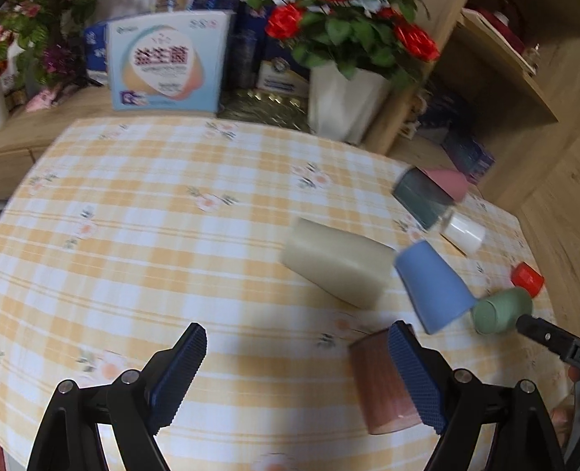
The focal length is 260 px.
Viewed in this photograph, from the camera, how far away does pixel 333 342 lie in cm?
24.0

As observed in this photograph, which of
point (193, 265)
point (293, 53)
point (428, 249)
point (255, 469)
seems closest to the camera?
point (255, 469)

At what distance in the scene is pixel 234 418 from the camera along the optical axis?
0.574ft

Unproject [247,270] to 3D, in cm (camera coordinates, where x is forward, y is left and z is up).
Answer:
(26.8, 4.5, -3.7)

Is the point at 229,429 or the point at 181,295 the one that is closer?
the point at 229,429

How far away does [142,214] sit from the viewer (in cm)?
27.7

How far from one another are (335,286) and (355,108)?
0.35 m

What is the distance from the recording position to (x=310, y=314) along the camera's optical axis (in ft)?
0.83

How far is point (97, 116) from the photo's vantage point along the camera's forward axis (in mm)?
440

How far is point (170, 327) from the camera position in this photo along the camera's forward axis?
0.690 ft

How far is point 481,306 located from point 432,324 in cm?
12.4

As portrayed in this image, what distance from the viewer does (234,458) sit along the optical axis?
0.15 meters

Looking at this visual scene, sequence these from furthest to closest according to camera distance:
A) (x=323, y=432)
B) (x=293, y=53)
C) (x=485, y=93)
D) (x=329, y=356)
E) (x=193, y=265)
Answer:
1. (x=485, y=93)
2. (x=293, y=53)
3. (x=193, y=265)
4. (x=329, y=356)
5. (x=323, y=432)

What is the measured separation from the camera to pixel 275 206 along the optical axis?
0.33 m

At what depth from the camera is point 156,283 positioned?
0.764ft

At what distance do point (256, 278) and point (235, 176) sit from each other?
16.0 centimetres

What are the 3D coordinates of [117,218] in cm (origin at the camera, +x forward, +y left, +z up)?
(26.6, 21.3, 2.5)

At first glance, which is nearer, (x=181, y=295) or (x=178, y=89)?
(x=181, y=295)

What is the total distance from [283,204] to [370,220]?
129 mm

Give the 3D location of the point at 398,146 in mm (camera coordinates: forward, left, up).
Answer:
(611, -285, 240)

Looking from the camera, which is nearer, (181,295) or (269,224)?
(181,295)

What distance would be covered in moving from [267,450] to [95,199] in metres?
0.36

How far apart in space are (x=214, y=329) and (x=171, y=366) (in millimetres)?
155
